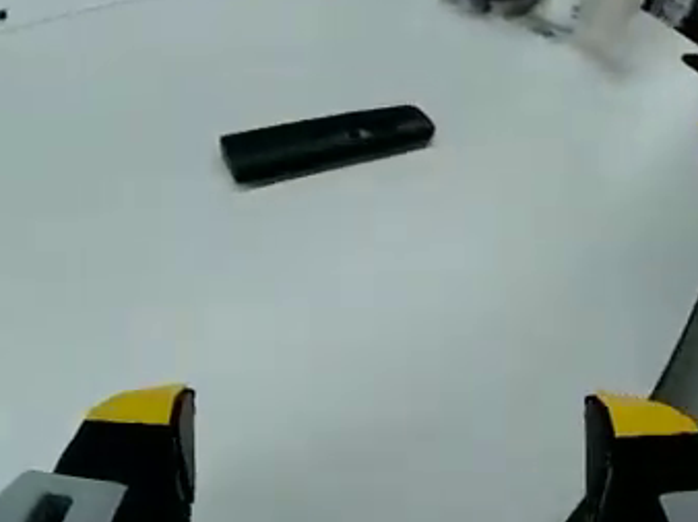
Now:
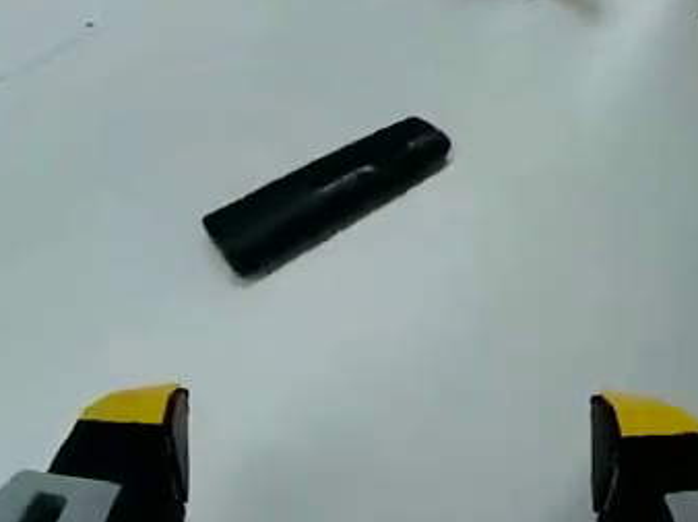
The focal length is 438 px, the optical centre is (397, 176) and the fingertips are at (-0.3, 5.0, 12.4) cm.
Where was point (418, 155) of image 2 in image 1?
[405, 135]
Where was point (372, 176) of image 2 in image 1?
[364, 138]
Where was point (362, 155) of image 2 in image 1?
[359, 122]
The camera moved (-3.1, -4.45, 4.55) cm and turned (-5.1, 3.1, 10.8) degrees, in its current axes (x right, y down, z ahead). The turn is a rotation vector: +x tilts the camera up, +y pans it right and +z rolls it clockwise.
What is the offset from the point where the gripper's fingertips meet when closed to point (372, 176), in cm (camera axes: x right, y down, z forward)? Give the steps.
Match in image 1: (364, 138)
Lens distortion: small
With the camera's turn undone = (364, 138) rotated by (5.1, -3.1, -10.8) degrees = (329, 107)
Parallax in y = 107 - 176 = -69 px
Pixels from centre = 107 - 176 = -69 px
Depth = (focal length * move down - pixels from centre * move ahead) / parallax = (438 * (-4.45) - (-69) * 4.55) / (-69) = (-1949.1 - (-313.95)) / (-69) = -1635.15 / (-69) = 23.7 cm
Right of the camera = (x - centre x) * depth / focal length = (372 - 397) * 23.7 / 438 = -1.4 cm
Down from the camera = (y - centre y) * depth / focal length = (176 - 176) * 23.7 / 438 = 0.0 cm
From the fingertips = (right, down, depth) - fingertips = (-1.4, 0.0, 23.7) - (-0.3, 5.0, 12.4) = (-1.1, -5.0, 11.3) cm
Between the fingers? no
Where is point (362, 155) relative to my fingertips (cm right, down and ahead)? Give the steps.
Match in image 1: (359, 122)
Lens distortion: small
With the camera's turn undone = (359, 122) rotated by (5.1, -3.1, -10.8) degrees = (321, 92)
Parallax in y = 92 - 155 = -63 px
Pixels from centre = 92 - 176 = -84 px
Depth = (focal length * move down - pixels from centre * move ahead) / parallax = (438 * (-4.45) - (-84) * 4.55) / (-63) = (-1949.1 - (-382.2)) / (-63) = -1566.9 / (-63) = 24.9 cm
Right of the camera = (x - centre x) * depth / focal length = (362 - 397) * 24.9 / 438 = -2.0 cm
Down from the camera = (y - centre y) * depth / focal length = (155 - 176) * 24.9 / 438 = -1.2 cm
From the fingertips = (right, down, depth) - fingertips = (-2.0, -1.2, 24.9) - (-0.3, 5.0, 12.4) = (-1.7, -6.2, 12.5) cm
Between the fingers? no
